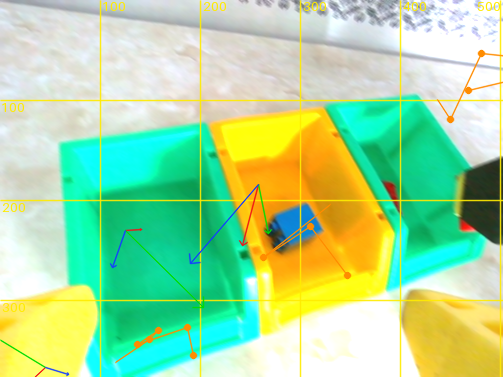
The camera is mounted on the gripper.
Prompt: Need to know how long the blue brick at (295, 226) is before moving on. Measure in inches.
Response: 2 inches.

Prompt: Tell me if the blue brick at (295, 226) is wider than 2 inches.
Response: No.

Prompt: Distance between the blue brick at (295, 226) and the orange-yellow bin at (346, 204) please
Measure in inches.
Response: 2 inches.

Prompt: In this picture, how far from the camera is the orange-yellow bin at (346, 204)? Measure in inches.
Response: 12 inches.

